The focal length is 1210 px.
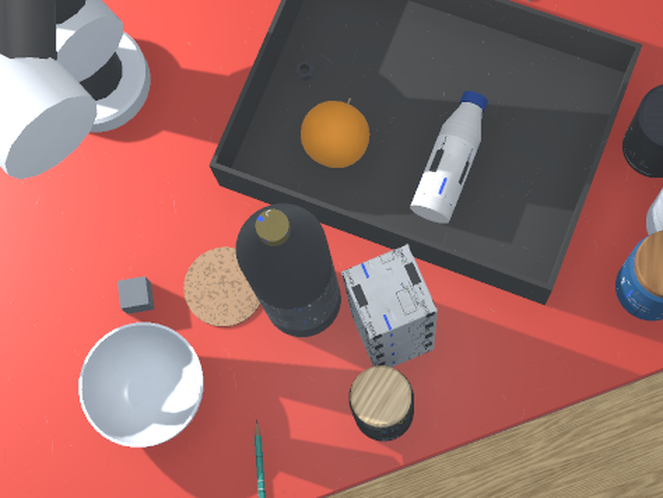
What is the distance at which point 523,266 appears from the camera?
1.370 meters

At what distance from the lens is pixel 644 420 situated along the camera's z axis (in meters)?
2.031

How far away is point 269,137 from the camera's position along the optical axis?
1429mm

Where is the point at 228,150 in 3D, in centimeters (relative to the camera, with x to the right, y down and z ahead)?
(-11.7, -11.2, 138.3)

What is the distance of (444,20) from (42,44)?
582 mm

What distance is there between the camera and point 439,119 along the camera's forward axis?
1.421 metres

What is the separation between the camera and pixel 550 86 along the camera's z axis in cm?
142.2

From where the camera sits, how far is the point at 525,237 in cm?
137.8

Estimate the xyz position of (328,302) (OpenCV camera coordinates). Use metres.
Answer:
(-0.004, 0.057, 1.275)

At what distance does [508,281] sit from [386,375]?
196mm

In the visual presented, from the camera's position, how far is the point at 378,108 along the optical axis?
1.429 metres

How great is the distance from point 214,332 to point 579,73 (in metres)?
0.521

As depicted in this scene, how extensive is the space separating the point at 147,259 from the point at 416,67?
1.274 ft

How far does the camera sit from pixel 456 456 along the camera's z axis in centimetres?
203.5
